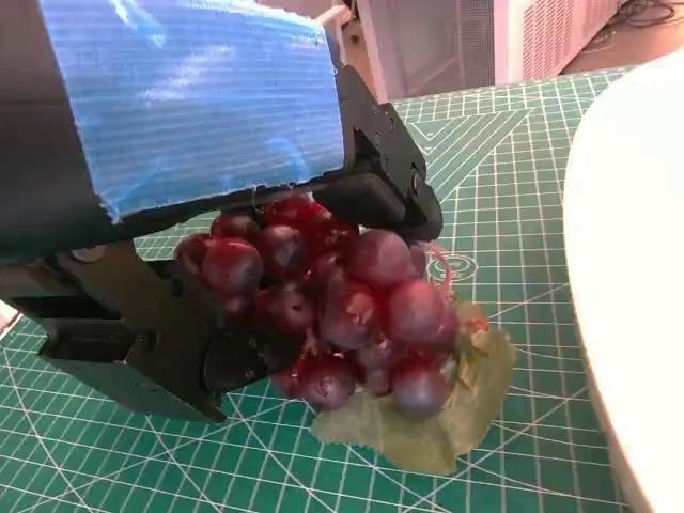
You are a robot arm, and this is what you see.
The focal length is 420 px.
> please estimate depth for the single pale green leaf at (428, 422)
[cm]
12.4 cm.
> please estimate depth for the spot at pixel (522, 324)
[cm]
15.1 cm.
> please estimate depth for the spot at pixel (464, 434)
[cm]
12.4 cm.
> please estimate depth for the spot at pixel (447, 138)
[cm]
24.9 cm.
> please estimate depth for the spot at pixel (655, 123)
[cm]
14.3 cm.
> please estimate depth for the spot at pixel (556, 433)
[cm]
12.2 cm.
